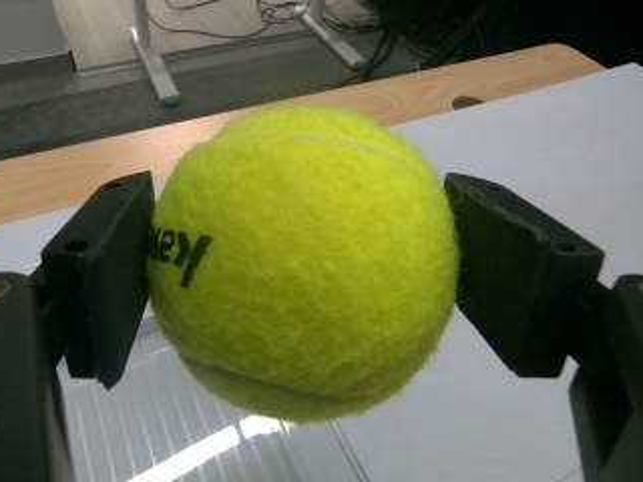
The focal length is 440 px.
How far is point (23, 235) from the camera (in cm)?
32.0
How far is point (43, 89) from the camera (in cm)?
158.1
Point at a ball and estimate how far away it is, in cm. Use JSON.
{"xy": [302, 262], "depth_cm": 7.9}
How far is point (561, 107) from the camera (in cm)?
48.5
